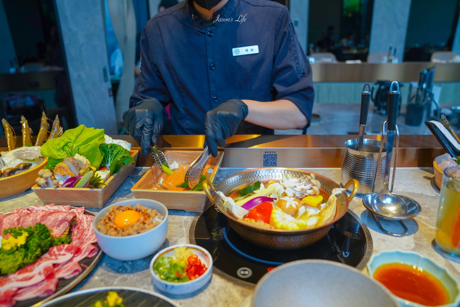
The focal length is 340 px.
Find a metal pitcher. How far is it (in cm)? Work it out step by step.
Location: (364, 165)
Endpoints: (364, 139), (364, 194)
Span in the image = 194 - 139 = 55 px
Actual span ≈ 11.0 cm
Distance = focal length · actual span / span in the image = 340 · 11.0 / 55 = 68.0 cm
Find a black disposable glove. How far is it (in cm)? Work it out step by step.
Location: (223, 123)
Endpoints: (204, 147), (239, 100)
Span in the image = √((239 - 204)² + (147 - 100)²) = 59 px
Actual span ≈ 14.3 cm
Distance = focal length · actual span / span in the image = 340 · 14.3 / 59 = 82.4 cm
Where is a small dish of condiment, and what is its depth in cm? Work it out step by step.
Location: (181, 268)
Endpoints: (151, 274), (212, 263)
Span in the image = √((212 - 151)² + (274 - 263)²) = 62 px
Actual span ≈ 9.1 cm
Distance = focal length · actual span / span in the image = 340 · 9.1 / 62 = 49.9 cm
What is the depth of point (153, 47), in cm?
106.8
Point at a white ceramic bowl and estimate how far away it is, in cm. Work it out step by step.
Location: (134, 241)
Endpoints: (100, 247), (167, 221)
Span in the image = √((167 - 100)² + (247 - 221)²) = 72 px
Actual span ≈ 10.9 cm
Distance = focal length · actual span / span in the image = 340 · 10.9 / 72 = 51.5 cm
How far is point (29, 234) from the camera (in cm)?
53.1
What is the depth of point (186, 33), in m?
1.035
